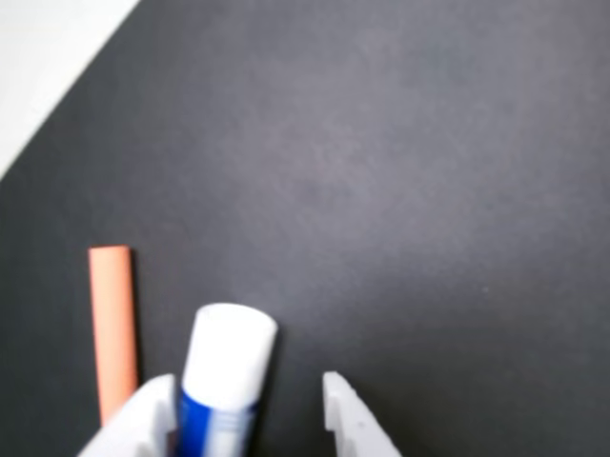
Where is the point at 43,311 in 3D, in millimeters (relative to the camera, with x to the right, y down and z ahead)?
(-84, 25, 106)

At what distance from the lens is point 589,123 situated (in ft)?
0.232

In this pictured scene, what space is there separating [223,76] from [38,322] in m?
0.098

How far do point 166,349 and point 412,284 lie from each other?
71mm

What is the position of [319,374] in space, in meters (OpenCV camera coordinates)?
(0.004, 0.036, 0.085)

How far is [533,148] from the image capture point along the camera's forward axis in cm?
7.3

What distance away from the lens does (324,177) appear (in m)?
0.084

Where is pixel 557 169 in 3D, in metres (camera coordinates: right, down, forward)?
(0.055, -0.014, 0.072)

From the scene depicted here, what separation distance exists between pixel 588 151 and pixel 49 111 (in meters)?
0.148

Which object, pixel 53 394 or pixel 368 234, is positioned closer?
pixel 368 234

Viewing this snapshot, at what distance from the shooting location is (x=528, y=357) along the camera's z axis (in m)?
0.073

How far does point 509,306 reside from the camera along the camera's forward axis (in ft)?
0.242

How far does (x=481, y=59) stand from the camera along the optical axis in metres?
0.075

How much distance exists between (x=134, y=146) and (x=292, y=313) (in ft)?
0.219

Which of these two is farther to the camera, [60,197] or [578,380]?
[60,197]

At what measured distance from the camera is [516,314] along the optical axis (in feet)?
0.241

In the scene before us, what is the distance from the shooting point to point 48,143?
4.15 inches

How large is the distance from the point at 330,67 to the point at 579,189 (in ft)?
0.207

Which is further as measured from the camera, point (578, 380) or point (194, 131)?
point (194, 131)

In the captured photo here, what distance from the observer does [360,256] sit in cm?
8.2

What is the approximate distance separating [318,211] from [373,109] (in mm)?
28
